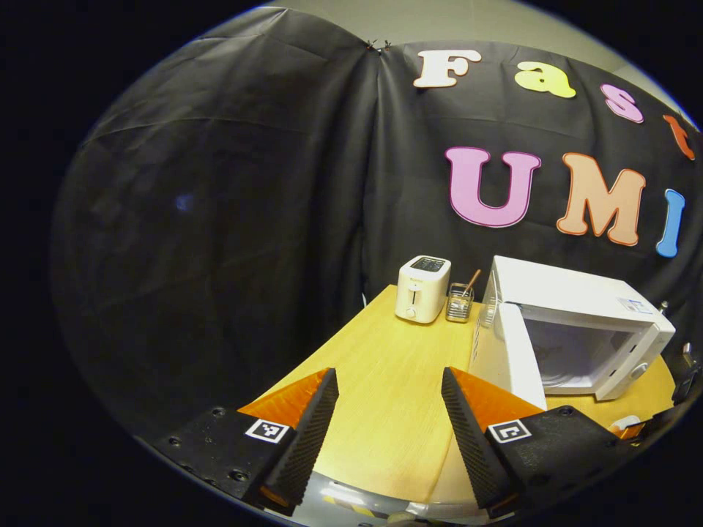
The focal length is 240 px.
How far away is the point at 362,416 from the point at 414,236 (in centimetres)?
68.4

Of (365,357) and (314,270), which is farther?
(314,270)

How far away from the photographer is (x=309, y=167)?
2.076ft

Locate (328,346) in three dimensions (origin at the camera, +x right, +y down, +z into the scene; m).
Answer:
(-0.061, 0.222, 0.522)

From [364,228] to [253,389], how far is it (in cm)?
75.3

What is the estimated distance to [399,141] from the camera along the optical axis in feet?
2.458

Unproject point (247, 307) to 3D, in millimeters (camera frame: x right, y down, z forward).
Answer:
(-273, 123, 553)

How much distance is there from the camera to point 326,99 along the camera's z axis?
59.1 cm

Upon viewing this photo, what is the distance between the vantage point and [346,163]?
0.750m

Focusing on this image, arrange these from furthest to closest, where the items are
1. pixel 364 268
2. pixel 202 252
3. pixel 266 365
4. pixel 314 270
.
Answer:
pixel 364 268, pixel 314 270, pixel 266 365, pixel 202 252

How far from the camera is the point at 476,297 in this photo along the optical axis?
736mm

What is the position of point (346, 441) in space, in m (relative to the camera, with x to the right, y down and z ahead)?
(-0.027, 0.323, 0.272)

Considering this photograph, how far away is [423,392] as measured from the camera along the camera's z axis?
14.64 inches

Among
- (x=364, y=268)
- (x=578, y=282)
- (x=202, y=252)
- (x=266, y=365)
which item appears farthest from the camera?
(x=364, y=268)

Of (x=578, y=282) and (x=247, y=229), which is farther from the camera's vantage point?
(x=247, y=229)

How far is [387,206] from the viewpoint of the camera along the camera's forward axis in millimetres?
831

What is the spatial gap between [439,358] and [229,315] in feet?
1.683

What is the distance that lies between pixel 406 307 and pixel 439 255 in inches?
11.77

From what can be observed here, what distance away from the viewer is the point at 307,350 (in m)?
0.775

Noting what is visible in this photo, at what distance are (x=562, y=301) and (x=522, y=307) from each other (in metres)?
0.079

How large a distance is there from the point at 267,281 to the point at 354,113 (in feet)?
2.369

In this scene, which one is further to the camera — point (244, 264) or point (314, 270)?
point (314, 270)

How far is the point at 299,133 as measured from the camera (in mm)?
569
